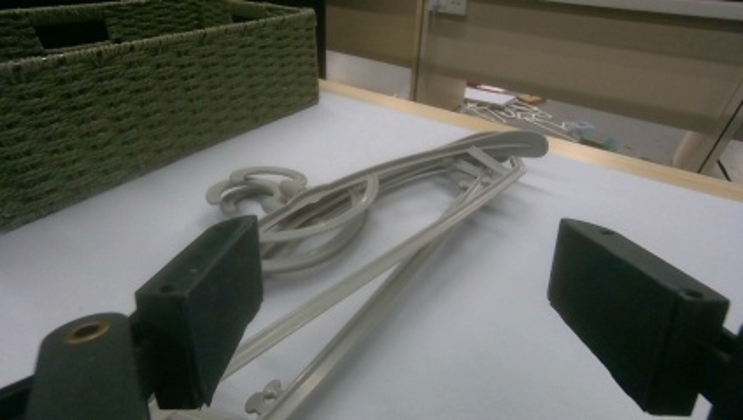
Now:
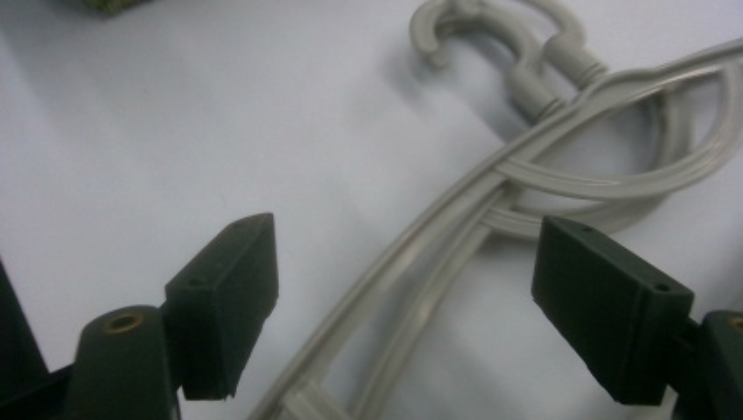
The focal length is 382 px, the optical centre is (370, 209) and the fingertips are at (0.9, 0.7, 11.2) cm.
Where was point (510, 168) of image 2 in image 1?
[263, 235]
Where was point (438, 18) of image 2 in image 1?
[225, 188]
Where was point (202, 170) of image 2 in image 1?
[67, 295]
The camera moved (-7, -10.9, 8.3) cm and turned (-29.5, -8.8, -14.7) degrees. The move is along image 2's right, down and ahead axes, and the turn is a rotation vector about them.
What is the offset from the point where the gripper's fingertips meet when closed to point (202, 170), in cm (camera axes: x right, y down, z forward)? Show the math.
In image 1: (67, 295)
Lens distortion: small
With the camera's turn undone = (67, 295) rotated by (29.5, 8.8, 14.7) degrees = (151, 25)
Shift in y = 25 - 170 = -145 px
Pixels from centre = 25 - 209 = -184 px
Depth = (focal length * move down - pixels from centre * move ahead) / shift = (382 * (-10.9) - (-184) * 8.3) / (-145) = (-4163.8 - (-1527.2)) / (-145) = -2636.6 / (-145) = 18.2 cm
Right of the camera = (x - centre x) * depth / focal length = (202 - 370) * 18.2 / 382 = -8.0 cm
Down from the camera = (y - centre y) * depth / focal length = (170 - 209) * 18.2 / 382 = -1.9 cm
Offset = (right, down, depth) - fingertips = (-8.0, -1.9, 18.2) - (0.9, 0.7, 11.2) = (-8.9, -2.6, 7.0) cm
Between the fingers? no
